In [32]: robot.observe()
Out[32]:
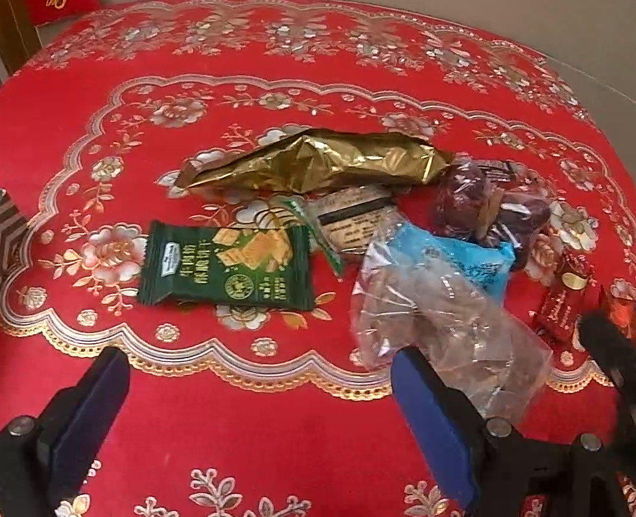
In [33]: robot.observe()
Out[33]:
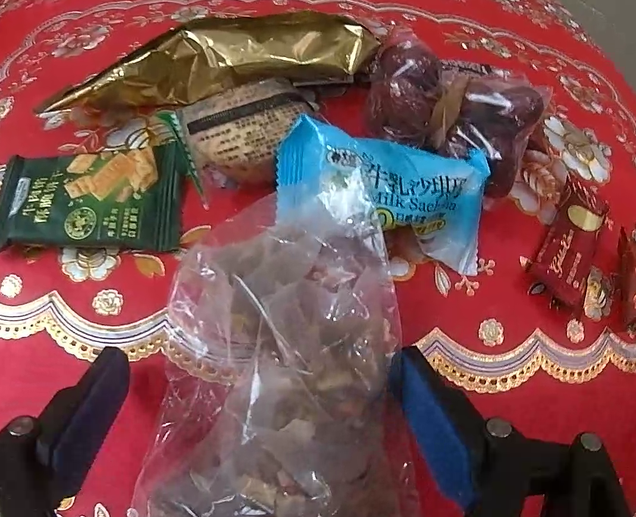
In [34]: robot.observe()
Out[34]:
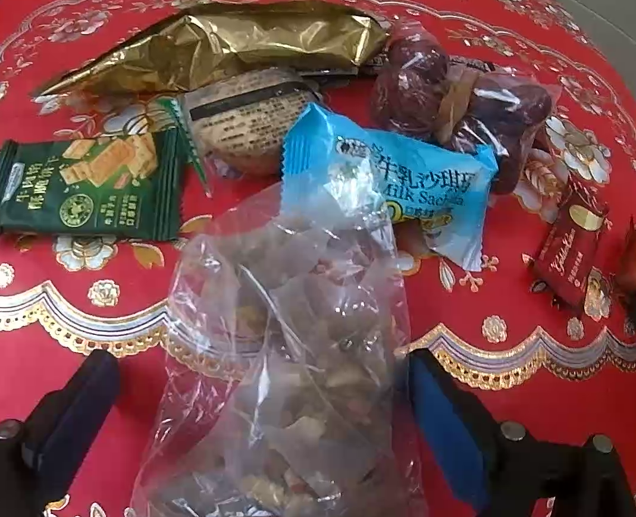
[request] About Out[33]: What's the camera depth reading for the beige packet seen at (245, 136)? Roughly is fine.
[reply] 13 cm
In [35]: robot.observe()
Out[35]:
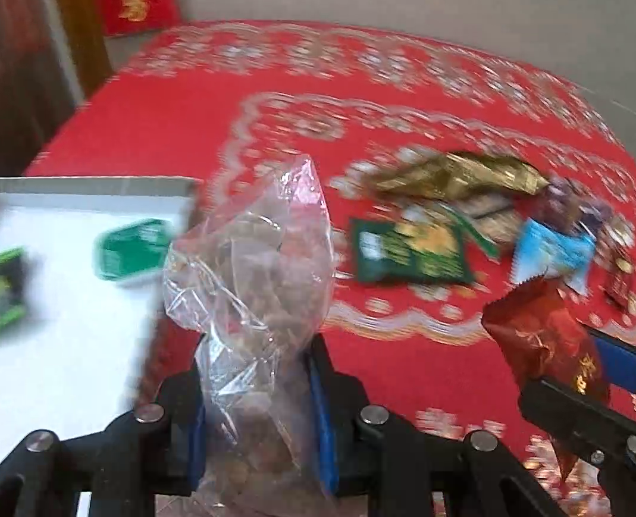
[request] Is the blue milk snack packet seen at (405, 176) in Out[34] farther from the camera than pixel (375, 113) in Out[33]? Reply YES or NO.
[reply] NO
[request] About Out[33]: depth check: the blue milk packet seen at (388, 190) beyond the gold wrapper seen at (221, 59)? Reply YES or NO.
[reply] NO
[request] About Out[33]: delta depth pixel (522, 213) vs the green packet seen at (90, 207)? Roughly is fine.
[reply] 4 cm
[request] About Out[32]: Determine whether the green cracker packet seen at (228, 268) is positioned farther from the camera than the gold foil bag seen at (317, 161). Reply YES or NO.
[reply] NO
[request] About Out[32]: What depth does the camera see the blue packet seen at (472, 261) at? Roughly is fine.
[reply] 19 cm
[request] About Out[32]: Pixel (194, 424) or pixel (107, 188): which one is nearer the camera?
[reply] pixel (194, 424)
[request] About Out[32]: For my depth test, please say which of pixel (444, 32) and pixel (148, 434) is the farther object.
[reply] pixel (444, 32)
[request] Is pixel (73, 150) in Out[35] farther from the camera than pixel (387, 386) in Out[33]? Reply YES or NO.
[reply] YES
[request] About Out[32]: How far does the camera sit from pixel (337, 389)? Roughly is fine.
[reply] 18 cm
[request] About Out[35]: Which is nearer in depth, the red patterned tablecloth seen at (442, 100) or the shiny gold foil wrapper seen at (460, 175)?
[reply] the shiny gold foil wrapper
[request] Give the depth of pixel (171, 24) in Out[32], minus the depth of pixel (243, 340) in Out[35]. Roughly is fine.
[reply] 31 cm
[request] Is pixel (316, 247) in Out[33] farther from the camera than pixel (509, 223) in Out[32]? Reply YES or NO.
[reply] NO
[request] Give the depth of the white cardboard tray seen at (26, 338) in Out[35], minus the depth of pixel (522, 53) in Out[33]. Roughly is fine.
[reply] -5 cm
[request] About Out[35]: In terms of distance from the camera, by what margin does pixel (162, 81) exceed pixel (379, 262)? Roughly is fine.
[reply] 16 cm
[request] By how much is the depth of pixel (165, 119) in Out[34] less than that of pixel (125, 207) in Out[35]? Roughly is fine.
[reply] 10 cm
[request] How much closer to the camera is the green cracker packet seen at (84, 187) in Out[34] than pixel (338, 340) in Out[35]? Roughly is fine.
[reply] 10 cm
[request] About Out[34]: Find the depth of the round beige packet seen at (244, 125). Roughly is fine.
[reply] 13 cm
